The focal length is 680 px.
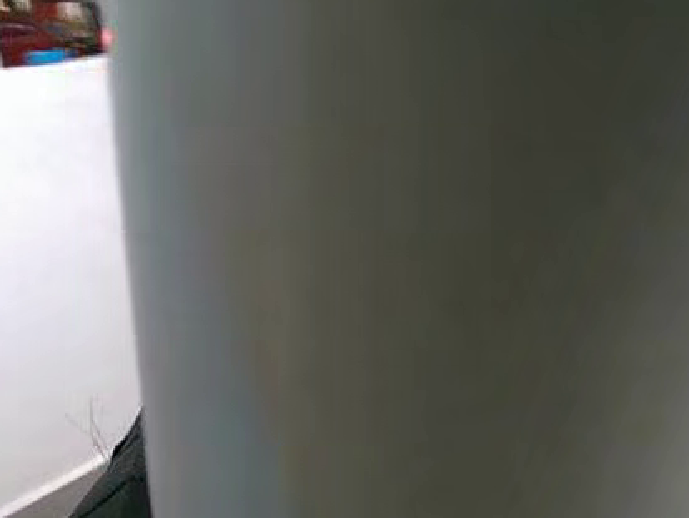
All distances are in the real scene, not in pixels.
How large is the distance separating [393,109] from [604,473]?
33mm

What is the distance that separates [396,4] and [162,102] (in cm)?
2.0

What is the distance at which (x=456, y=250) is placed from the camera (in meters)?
0.049

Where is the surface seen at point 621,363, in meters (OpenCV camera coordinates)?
(0.021, 0.008, 0.052)

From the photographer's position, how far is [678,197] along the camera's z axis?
0.051 metres

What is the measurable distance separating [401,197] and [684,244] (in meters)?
0.021

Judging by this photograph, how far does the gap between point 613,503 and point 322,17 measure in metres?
0.044

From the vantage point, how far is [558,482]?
5.3 cm

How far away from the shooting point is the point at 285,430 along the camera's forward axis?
0.054m

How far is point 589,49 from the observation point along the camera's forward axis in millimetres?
48

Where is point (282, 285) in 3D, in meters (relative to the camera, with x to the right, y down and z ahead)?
(-0.005, 0.002, 0.052)

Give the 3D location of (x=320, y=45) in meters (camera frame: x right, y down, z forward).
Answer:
(-0.002, -0.015, 0.049)

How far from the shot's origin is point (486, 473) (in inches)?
2.09

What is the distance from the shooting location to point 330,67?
4.9 centimetres

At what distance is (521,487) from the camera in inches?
2.10

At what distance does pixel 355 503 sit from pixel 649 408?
0.024m

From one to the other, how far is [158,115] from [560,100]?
3.0cm

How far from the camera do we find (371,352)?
5.1 centimetres
